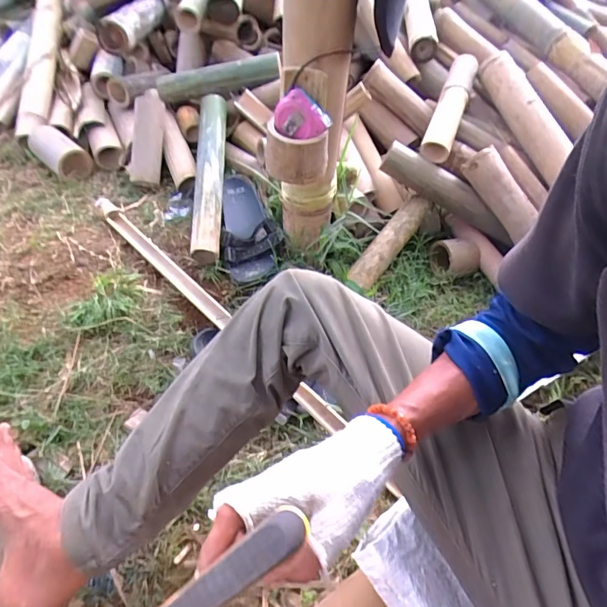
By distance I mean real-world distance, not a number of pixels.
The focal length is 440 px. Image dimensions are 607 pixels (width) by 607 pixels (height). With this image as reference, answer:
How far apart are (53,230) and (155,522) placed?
0.666 meters

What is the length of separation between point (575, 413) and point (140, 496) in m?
0.465

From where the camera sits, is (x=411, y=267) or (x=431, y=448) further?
(x=411, y=267)

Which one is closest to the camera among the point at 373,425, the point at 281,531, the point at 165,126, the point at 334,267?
the point at 281,531

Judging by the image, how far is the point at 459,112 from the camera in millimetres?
1019

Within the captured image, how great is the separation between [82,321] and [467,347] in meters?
0.663

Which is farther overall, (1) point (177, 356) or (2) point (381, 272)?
(2) point (381, 272)

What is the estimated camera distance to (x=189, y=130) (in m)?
1.077

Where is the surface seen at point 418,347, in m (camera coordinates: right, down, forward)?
(0.131, 0.051, 0.507)

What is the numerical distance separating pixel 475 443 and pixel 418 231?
2.106 feet

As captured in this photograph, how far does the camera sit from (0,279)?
823 mm

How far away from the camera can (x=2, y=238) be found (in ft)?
2.876

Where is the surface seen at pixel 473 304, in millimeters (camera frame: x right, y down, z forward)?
(356, 3, 931)

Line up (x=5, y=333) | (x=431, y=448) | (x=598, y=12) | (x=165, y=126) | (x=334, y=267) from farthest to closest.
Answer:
(x=598, y=12) → (x=165, y=126) → (x=334, y=267) → (x=5, y=333) → (x=431, y=448)

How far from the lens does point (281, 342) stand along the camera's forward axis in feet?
1.708

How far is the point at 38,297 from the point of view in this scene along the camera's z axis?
32.24 inches

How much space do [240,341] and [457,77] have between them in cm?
83.9

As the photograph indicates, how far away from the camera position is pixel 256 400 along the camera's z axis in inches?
20.52

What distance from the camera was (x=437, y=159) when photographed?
965 mm

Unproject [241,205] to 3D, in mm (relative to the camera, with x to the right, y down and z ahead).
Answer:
(-136, -215, 971)

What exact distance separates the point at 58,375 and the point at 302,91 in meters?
0.593

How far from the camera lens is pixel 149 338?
796mm

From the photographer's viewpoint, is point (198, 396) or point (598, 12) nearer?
point (198, 396)
